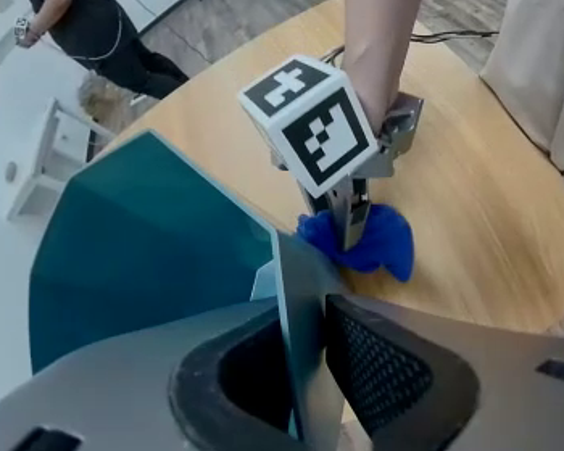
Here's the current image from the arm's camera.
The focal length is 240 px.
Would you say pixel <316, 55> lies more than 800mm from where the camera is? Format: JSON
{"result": false}
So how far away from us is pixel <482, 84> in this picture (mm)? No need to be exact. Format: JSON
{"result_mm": 298}
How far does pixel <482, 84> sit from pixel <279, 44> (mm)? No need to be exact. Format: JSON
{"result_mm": 469}
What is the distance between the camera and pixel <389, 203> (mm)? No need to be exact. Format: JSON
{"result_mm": 341}
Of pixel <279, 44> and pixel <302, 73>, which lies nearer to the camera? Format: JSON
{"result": "pixel <302, 73>"}
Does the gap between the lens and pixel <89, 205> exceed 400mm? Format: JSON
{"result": false}
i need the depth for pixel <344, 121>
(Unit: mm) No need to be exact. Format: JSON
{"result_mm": 146}
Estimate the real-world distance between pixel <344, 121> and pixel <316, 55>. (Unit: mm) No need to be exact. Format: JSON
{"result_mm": 425}
